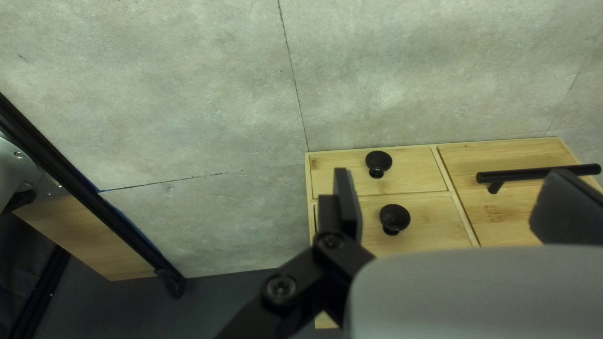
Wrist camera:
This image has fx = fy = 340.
> If I drew a straight line from the black bar handle @ (534, 173) to the cabinet @ (502, 157), how long would it be?
Roughly 0.066 m.
> how wide would u say the outer knob is
Something like 0.029 m.
> Compare the depth of the black bar handle and the cabinet; which is closer to the camera?
The nearer one is the black bar handle.
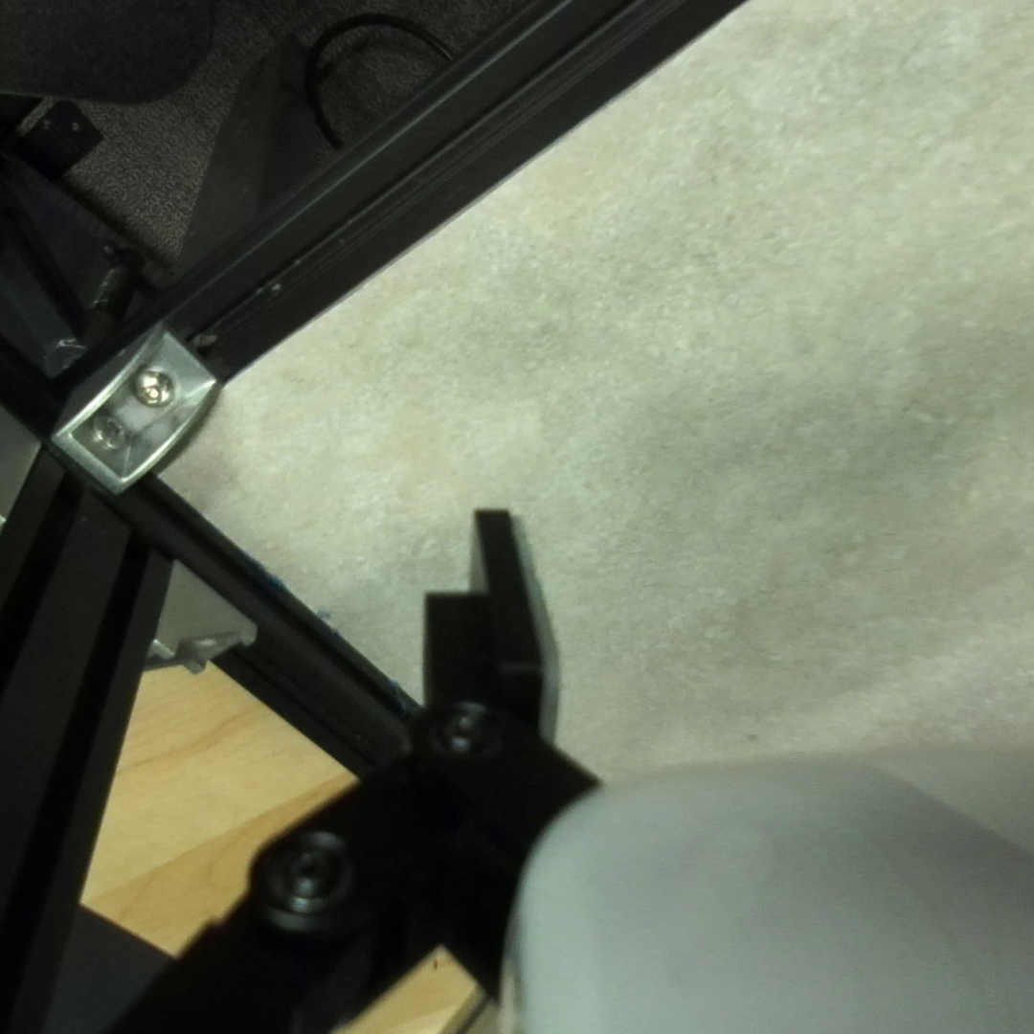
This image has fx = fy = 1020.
> how wide would u say the metal corner bracket is
Something like 0.020 m.
